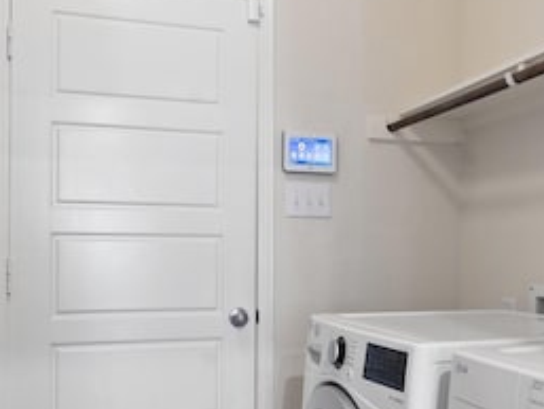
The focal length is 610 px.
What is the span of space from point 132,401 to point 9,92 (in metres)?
1.04

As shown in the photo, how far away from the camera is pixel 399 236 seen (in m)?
2.26

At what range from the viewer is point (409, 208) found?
2285 mm

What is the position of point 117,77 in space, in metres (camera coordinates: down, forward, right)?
(-0.40, 2.04, -0.50)

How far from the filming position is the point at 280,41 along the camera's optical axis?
7.22 ft

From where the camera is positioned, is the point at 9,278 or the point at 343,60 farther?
the point at 343,60

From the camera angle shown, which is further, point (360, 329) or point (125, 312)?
point (125, 312)

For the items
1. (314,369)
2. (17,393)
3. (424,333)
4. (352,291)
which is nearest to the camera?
(424,333)

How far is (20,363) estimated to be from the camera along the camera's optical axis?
6.15ft

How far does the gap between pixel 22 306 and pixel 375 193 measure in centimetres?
126

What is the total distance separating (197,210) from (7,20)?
813 millimetres

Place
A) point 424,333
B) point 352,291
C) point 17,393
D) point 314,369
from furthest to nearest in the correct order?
point 352,291 > point 17,393 > point 314,369 > point 424,333

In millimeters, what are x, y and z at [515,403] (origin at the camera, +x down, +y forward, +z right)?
(289, 848, 353)

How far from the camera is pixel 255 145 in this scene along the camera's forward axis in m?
2.14

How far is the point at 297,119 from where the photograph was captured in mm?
2188

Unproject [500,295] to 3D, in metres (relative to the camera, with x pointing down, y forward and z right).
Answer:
(0.32, 2.07, 0.80)

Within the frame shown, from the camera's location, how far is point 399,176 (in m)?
2.28

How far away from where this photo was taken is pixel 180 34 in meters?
2.11

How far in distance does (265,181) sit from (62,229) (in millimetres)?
680

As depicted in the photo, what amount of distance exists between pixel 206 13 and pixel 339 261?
3.19ft

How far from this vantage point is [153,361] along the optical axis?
78.4 inches

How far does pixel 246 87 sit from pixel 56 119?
0.63m

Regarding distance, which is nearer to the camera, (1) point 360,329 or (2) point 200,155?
(1) point 360,329
